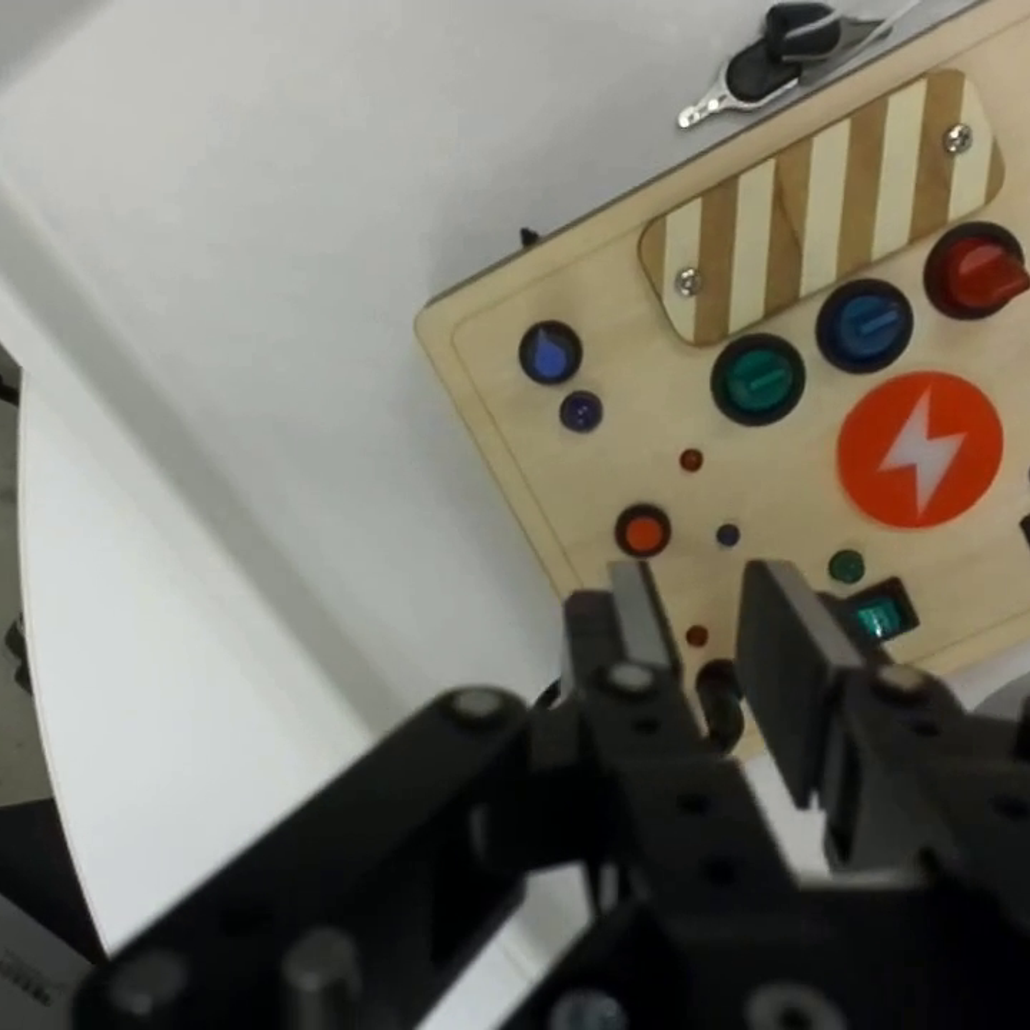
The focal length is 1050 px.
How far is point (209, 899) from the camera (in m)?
0.090
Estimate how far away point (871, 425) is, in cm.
25.1
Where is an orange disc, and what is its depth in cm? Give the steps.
Pixel: (920, 431)
Opposite edges: (839, 450), (1002, 450)
Size in pixels = 1002 - 839 = 163 px
Real size ~ 3.8 cm
Depth = focal length * real size / size in pixels = 1050 * 3.8 / 163 = 24.5 cm
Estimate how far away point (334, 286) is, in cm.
28.4
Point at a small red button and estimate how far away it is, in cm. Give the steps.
Pixel: (983, 269)
Opposite edges: (958, 240), (1000, 307)
Size in pixels = sqrt((1000 - 958)**2 + (307 - 240)**2) = 79 px
Real size ~ 1.8 cm
Depth = focal length * real size / size in pixels = 1050 * 1.8 / 79 = 23.9 cm
